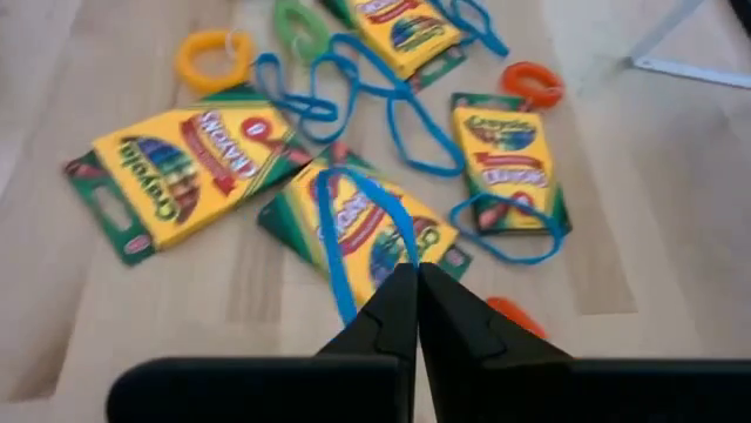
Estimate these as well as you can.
I'm wondering how far the yellow-and-green crayon box at (499, 133) is from the yellow crayon box at (183, 163). Measure in mm. A rough figure will do.
211 millimeters.
How far does the camera sit from the yellow crayon box at (183, 163)? Measure in mm. A rough figure will do.
209 millimeters.
How far does the yellow crayon box at (183, 163) extend at its longest? Measure in mm. A rough figure will do.
113 millimeters.
The yellow-and-green crayon box at (499, 133) is how far from the camera? Measure in mm. A rough figure will do.
278 millimeters.
